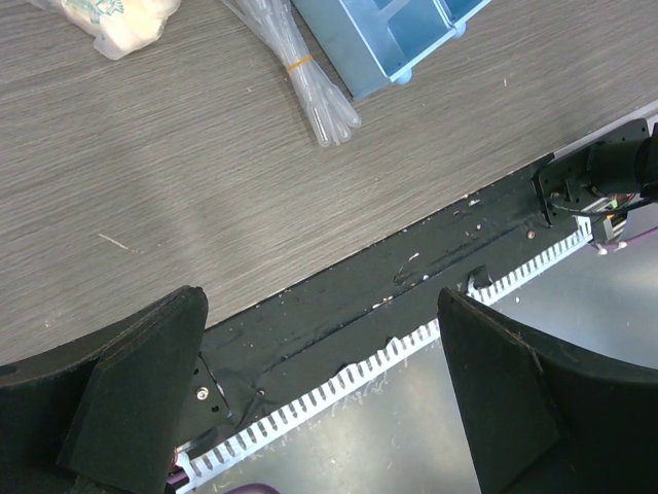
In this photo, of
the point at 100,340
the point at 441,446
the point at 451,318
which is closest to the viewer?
the point at 100,340

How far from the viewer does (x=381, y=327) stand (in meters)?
0.415

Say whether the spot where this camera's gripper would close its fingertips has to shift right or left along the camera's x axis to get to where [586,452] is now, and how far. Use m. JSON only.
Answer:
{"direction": "right", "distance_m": 0.047}

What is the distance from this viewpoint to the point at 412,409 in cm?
43.9

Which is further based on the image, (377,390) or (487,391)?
(377,390)

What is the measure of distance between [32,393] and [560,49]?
57.4 centimetres

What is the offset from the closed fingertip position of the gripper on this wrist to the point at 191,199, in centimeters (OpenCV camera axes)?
(-11.3, -6.0, 18.9)

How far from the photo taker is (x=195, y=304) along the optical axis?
0.460 feet

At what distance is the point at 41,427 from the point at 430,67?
1.411 feet

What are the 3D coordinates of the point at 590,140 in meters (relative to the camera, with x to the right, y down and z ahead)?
(0.326, -0.136, 0.499)

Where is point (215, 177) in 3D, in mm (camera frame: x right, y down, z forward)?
(-97, -61, 343)

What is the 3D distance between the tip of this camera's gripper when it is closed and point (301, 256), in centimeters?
23.0

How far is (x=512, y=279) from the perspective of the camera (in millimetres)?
473

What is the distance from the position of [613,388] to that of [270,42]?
345 mm

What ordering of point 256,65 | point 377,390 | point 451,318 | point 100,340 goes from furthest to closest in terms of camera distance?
point 377,390, point 256,65, point 451,318, point 100,340

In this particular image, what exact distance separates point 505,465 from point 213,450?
332 mm

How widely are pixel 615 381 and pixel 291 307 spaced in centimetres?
32.6

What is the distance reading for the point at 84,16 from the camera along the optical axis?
0.278 metres

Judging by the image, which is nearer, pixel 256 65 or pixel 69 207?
pixel 69 207

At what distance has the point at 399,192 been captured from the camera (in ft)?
1.340

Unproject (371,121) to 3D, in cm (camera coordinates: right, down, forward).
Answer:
(4.0, -12.3, 39.0)

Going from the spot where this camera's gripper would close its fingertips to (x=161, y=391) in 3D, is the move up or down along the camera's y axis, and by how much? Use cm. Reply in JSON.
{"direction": "down", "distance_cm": 2.1}

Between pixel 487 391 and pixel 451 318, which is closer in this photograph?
pixel 487 391

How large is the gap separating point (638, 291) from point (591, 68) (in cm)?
31.2

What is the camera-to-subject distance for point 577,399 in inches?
2.75

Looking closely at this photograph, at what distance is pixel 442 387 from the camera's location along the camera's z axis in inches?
17.76

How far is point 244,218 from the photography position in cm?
35.5
